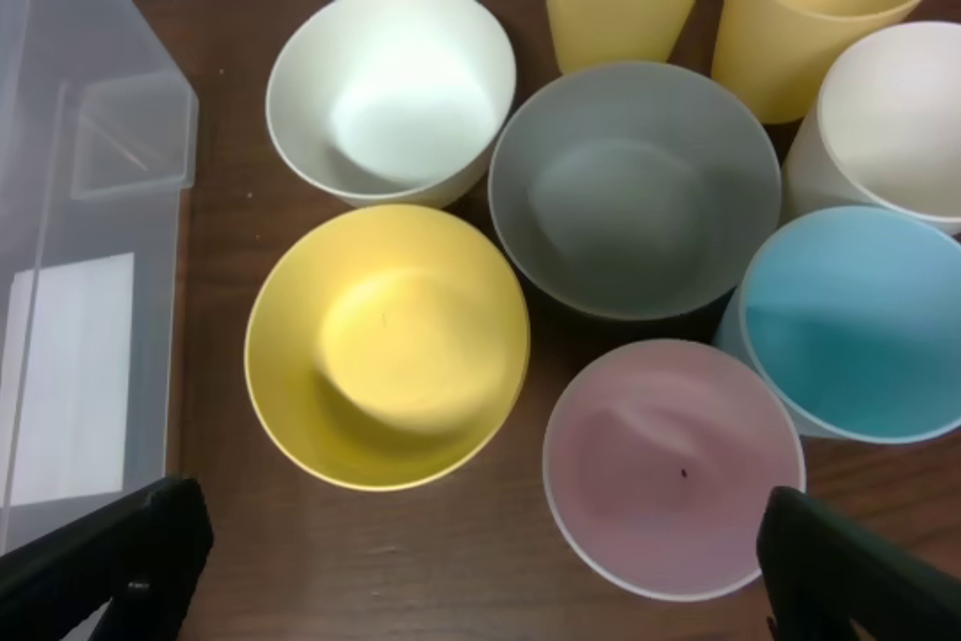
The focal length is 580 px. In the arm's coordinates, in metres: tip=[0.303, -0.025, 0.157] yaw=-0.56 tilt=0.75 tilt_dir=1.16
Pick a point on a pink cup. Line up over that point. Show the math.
Pink cup: at (671, 444)
Spot straight below the gripper: (527, 512)
Offset right in the image ≈ 0.062 m
Offset up in the image ≈ 0.028 m
Image right, in the arm's axes = (cos(yaw), sin(yaw)) = (cos(-0.56), sin(-0.56)) = (0.847, -0.531)
Image up, in the arm's axes = (-sin(yaw), cos(yaw)) = (0.531, 0.847)
Move = offset right × image right + offset up × image up = 0.062 × (0.847, -0.531) + 0.028 × (0.531, 0.847) = (0.067, -0.009) m
Target = tip + move = (0.303, -0.025) + (0.067, -0.009) = (0.370, -0.034) m
Distance to move = √(0.067² + (-0.009)²) = 0.068 m
Lined up already (within 0.02 m)? 0.068 ≥ 0.02, so no
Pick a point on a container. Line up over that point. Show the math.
Container: at (56, 98)
Spot straight below the gripper: (527, 512)
Offset right in the image ≈ -0.252 m
Offset up in the image ≈ 0.212 m
Image right, in the arm's axes = (cos(yaw), sin(yaw)) = (cos(-0.56), sin(-0.56)) = (0.847, -0.531)
Image up, in the arm's axes = (-sin(yaw), cos(yaw)) = (0.531, 0.847)
Move = offset right × image right + offset up × image up = -0.252 × (0.847, -0.531) + 0.212 × (0.531, 0.847) = (-0.101, 0.313) m
Target = tip + move = (0.303, -0.025) + (-0.101, 0.313) = (0.202, 0.288) m
Distance to move = √((-0.101)² + 0.313²) = 0.329 m
Lined up already (within 0.02 m)? 0.329 ≥ 0.02, so no
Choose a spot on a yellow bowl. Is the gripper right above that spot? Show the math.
Yellow bowl: at (387, 346)
Spot straight below the gripper: (527, 512)
Offset right in the image ≈ -0.066 m
Offset up in the image ≈ 0.075 m
Image right, in the arm's axes = (cos(yaw), sin(yaw)) = (cos(-0.56), sin(-0.56)) = (0.847, -0.531)
Image up, in the arm's axes = (-sin(yaw), cos(yaw)) = (0.531, 0.847)
Move = offset right × image right + offset up × image up = -0.066 × (0.847, -0.531) + 0.075 × (0.531, 0.847) = (-0.016, 0.099) m
Target = tip + move = (0.303, -0.025) + (-0.016, 0.099) = (0.287, 0.074) m
Distance to move = √((-0.016)² + 0.099²) = 0.100 m
Lined up (within 0.02 m)? 0.100 ≥ 0.02, so no
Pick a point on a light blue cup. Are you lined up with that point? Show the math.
Light blue cup: at (865, 323)
Spot straight below the gripper: (527, 512)
Offset right in the image ≈ 0.138 m
Offset up in the image ≈ 0.074 m
Image right, in the arm's axes = (cos(yaw), sin(yaw)) = (cos(-0.56), sin(-0.56)) = (0.847, -0.531)
Image up, in the arm's axes = (-sin(yaw), cos(yaw)) = (0.531, 0.847)
Move = offset right × image right + offset up × image up = 0.138 × (0.847, -0.531) + 0.074 × (0.531, 0.847) = (0.156, -0.011) m
Target = tip + move = (0.303, -0.025) + (0.156, -0.011) = (0.459, -0.036) m
Distance to move = √(0.156² + (-0.011)²) = 0.156 m
Lined up (within 0.02 m)? 0.156 ≥ 0.02, so no
